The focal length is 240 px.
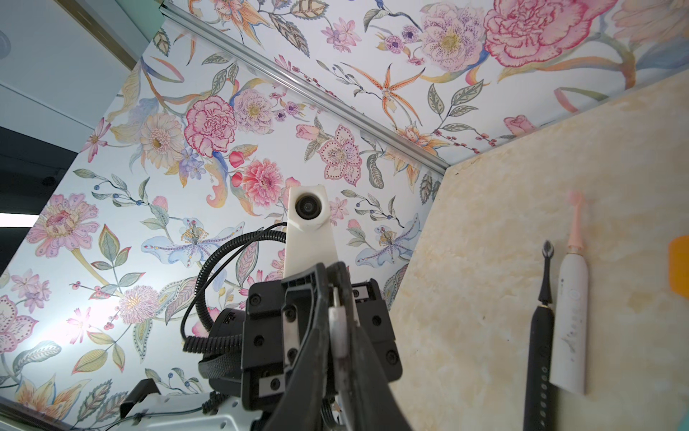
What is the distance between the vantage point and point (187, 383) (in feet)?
2.104

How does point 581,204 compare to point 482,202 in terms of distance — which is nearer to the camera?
point 581,204

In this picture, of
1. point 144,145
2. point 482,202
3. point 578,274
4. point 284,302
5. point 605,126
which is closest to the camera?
point 284,302

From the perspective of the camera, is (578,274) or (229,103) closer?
(578,274)

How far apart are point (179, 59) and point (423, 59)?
687 millimetres

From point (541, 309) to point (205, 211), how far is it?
739 mm

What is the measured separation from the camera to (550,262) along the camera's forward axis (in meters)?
0.311

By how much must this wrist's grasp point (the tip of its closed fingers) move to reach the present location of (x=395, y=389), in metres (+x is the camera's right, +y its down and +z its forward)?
(0.121, 0.300, 0.402)

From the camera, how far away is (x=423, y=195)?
0.775 metres

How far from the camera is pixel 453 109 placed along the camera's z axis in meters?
0.531

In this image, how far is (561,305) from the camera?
10.40 inches

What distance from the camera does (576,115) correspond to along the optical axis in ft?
1.221

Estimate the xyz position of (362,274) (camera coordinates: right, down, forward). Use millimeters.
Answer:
(80, 189, 730)

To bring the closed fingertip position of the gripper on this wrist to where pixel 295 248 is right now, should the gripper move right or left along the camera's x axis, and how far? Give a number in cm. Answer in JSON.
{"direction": "left", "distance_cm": 3.2}

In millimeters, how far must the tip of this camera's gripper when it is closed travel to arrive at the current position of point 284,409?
37

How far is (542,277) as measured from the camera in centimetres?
31.4

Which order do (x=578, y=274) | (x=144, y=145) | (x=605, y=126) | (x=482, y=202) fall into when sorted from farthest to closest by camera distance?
(x=144, y=145) → (x=482, y=202) → (x=605, y=126) → (x=578, y=274)

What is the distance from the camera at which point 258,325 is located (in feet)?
0.489

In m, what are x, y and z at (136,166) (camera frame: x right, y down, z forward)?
(-0.552, -0.104, 0.666)

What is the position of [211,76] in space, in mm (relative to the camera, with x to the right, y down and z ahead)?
(-370, -359, 714)

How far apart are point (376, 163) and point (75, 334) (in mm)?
917

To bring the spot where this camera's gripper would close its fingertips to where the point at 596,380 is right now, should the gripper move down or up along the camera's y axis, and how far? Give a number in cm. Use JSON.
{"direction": "down", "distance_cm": 10.2}

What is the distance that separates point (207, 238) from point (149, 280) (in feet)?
0.577

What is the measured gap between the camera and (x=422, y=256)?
0.625m

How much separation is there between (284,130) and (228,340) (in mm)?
627

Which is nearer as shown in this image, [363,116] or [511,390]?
[511,390]

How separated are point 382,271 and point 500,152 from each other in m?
0.426
